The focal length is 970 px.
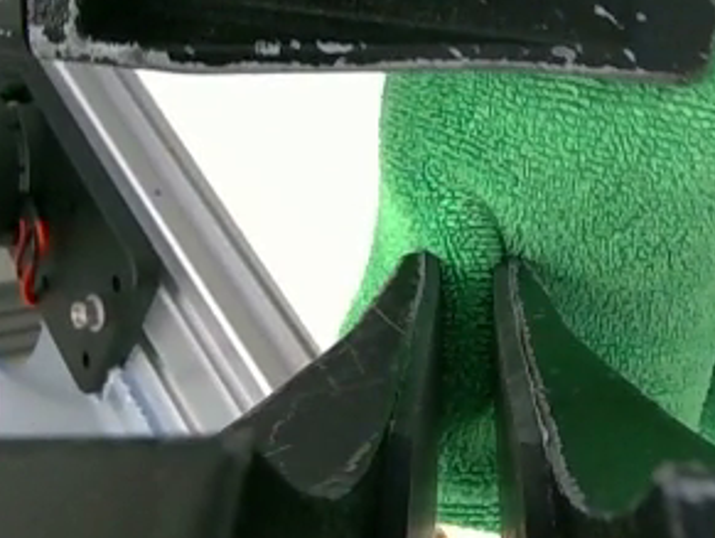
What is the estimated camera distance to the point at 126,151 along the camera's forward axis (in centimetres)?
35.0

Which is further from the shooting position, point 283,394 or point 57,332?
point 57,332

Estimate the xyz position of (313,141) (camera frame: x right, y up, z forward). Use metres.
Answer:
(-0.012, 0.037, 0.282)

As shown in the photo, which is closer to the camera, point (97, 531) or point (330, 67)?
point (97, 531)

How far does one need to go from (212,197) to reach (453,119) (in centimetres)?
19.9

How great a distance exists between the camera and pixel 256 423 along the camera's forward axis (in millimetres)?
88

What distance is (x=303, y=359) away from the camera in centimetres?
29.8

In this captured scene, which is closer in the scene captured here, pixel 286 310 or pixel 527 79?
pixel 527 79

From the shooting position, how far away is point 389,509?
75mm

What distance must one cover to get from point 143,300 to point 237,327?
49 mm

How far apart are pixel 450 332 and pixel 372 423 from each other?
0.179 feet

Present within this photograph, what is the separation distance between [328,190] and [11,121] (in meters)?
0.162

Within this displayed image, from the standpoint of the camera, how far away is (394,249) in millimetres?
144

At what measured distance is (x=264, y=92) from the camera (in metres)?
0.296

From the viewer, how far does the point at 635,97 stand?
5.06 inches

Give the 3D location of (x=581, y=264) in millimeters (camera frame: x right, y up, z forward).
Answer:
(32, 1, 137)

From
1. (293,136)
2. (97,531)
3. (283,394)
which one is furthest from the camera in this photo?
(293,136)

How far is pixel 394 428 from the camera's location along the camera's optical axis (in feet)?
0.284

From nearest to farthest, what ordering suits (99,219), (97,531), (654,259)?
(97,531)
(654,259)
(99,219)

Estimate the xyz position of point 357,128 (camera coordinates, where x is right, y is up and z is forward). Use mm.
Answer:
(0, 39, 266)

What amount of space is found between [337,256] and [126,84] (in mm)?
127

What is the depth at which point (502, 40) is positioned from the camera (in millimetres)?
118

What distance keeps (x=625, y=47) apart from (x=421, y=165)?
0.034 m
